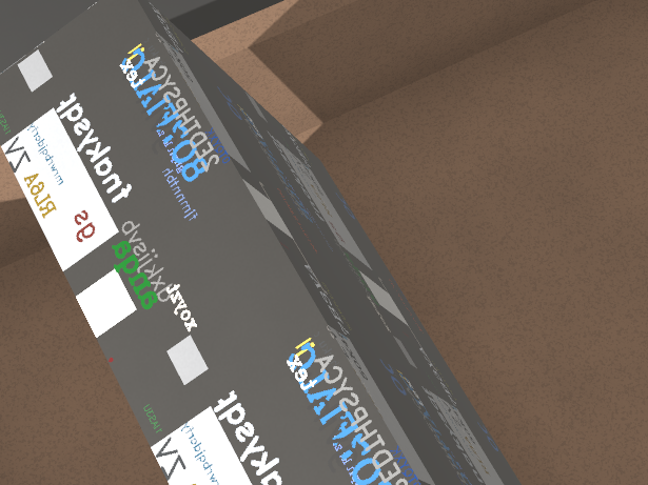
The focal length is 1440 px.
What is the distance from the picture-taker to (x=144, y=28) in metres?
0.415

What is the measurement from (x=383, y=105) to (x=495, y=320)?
0.108m

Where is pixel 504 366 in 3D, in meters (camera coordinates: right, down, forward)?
(0.068, 0.047, 0.543)

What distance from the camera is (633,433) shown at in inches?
20.85

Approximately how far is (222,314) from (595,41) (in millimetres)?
295

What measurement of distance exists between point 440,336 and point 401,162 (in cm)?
7.9

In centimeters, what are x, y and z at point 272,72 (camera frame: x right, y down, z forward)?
(-2.0, -6.5, 54.9)

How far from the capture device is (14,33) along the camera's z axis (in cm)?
62.7

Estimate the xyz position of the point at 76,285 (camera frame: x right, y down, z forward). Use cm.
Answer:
(-6.8, 1.2, 39.8)

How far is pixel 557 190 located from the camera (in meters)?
0.580

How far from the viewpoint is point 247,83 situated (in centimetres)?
54.7

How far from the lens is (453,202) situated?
0.578 m

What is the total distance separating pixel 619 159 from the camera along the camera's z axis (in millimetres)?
586

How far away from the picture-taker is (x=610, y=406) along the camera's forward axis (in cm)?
53.5

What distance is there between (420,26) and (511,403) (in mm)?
154

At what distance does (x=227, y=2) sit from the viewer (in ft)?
2.076

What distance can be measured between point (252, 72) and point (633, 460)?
0.202 meters

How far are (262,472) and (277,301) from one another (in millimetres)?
45
